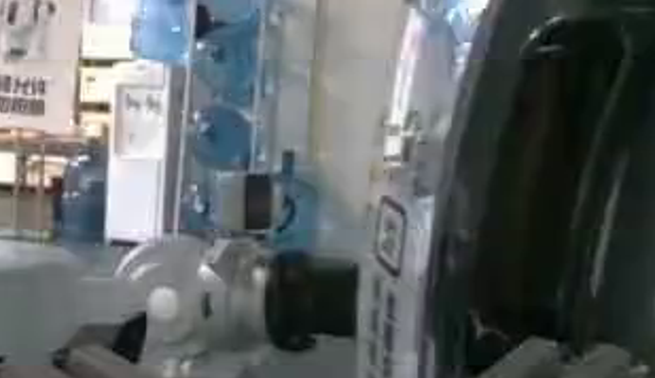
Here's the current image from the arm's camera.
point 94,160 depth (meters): 2.61
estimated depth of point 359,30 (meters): 2.52
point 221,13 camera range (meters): 2.46
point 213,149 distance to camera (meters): 2.50
